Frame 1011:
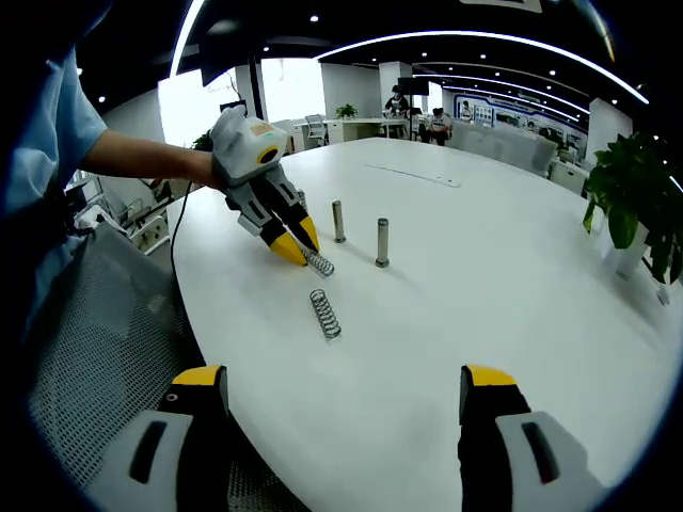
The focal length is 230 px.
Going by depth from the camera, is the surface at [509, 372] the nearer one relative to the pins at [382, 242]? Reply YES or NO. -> YES.
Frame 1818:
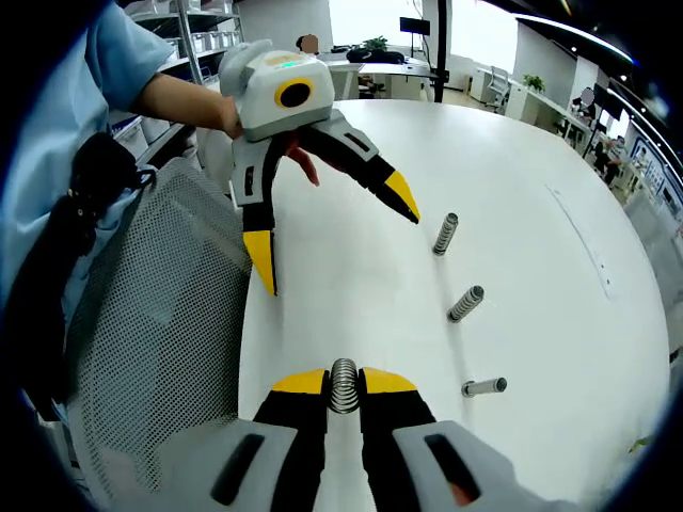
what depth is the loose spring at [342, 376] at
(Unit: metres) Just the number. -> 0.110
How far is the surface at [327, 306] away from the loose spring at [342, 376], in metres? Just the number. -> 0.119
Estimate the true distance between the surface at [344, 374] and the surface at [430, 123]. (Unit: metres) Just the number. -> 0.594
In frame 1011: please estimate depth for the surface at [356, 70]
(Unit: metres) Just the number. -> 4.259
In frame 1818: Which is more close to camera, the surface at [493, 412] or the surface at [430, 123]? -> surface at [493, 412]
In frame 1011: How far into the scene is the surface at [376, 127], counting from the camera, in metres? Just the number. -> 3.690
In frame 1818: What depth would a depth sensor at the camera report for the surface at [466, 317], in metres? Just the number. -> 0.207
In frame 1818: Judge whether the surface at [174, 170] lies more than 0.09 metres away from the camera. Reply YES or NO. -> YES.
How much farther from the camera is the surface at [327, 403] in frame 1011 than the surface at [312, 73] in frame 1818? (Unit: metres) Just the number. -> 0.037
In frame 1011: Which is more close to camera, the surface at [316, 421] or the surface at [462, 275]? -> surface at [316, 421]
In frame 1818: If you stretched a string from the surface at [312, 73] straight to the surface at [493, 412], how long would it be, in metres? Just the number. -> 0.322
